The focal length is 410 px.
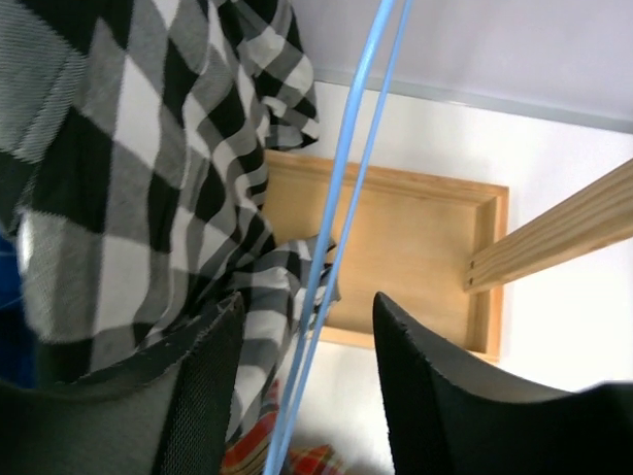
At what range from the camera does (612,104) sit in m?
0.614

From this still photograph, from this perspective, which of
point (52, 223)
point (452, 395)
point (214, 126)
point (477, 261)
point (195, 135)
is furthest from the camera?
point (477, 261)

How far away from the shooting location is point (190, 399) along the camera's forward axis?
3.09 inches

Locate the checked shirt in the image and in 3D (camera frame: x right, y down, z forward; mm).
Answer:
[121, 147], at (-80, -37, 165)

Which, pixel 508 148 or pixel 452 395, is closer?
pixel 452 395

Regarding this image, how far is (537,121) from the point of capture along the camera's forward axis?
62.9 cm

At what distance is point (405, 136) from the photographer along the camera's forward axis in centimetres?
61.8

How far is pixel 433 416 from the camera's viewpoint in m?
0.070

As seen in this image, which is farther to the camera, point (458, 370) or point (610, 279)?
point (610, 279)

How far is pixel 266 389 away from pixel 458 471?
0.911 ft

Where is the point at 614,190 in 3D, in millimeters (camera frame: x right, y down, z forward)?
(206, -33, 276)

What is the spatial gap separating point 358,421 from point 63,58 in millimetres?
490

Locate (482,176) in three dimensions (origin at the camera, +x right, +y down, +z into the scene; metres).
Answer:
(0.248, -0.091, 0.602)

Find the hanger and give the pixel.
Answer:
[343,199]

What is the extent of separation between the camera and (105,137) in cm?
15.4

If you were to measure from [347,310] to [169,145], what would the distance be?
0.371m

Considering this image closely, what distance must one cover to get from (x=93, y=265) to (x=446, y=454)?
0.453 ft

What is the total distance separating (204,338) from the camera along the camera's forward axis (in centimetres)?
9.7

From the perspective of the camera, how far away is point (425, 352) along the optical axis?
0.294ft
